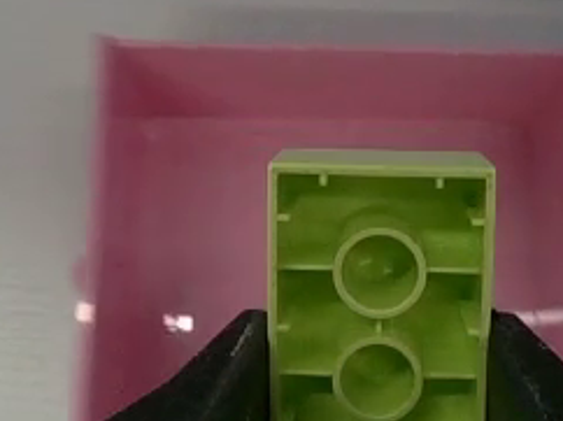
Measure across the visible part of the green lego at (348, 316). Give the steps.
True span: about 3.0 cm
Edge pixels: (270, 315), (487, 319)
Span in pixels = sqrt((487 - 270)^2 + (319 - 315)^2) = 217 px
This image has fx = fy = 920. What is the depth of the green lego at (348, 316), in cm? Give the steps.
Depth = focal length * true span / span in pixels = 920 * 3.0 / 217 = 12.7 cm
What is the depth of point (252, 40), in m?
0.40
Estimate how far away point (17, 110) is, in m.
0.38
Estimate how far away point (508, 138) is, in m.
0.38
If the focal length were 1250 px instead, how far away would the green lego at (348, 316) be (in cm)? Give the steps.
Depth = focal length * true span / span in pixels = 1250 * 3.0 / 217 = 17.3 cm
